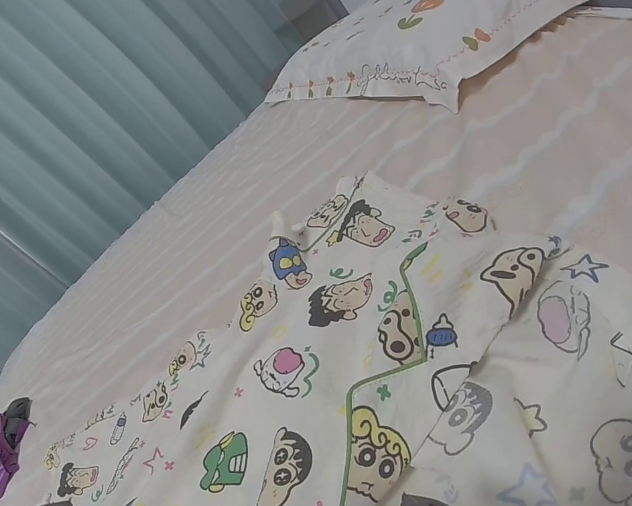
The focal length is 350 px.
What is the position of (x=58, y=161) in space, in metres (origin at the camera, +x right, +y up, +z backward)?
(-1.041, 0.443, -1.212)

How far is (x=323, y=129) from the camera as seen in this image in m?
0.612

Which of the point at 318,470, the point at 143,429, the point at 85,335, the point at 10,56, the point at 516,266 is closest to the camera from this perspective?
the point at 318,470

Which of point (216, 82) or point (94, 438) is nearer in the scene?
point (94, 438)

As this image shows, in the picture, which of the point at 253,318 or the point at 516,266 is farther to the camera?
the point at 253,318

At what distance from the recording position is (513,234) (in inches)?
8.52

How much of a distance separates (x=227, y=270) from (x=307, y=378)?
0.246 metres

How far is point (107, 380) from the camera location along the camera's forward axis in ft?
1.334

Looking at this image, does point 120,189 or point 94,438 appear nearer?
point 94,438

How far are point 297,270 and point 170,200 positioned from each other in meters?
0.825

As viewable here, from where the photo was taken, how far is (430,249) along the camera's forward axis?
0.210 metres

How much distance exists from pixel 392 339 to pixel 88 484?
340mm

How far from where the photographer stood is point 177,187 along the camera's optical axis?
3.571 ft

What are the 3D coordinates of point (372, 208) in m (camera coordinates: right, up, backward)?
(0.050, 0.039, -0.316)

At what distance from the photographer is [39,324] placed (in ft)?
3.626

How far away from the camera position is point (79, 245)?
1.355m

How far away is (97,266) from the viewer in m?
1.069

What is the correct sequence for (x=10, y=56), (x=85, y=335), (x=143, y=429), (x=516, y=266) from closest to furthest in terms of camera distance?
(x=516, y=266), (x=143, y=429), (x=85, y=335), (x=10, y=56)

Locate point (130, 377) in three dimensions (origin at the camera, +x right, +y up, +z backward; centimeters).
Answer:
(-23.2, -15.2, -37.5)

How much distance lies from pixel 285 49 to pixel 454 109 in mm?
1324

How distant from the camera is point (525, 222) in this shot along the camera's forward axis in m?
0.242

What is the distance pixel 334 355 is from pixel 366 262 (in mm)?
82

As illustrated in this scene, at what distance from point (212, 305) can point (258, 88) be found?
1345mm
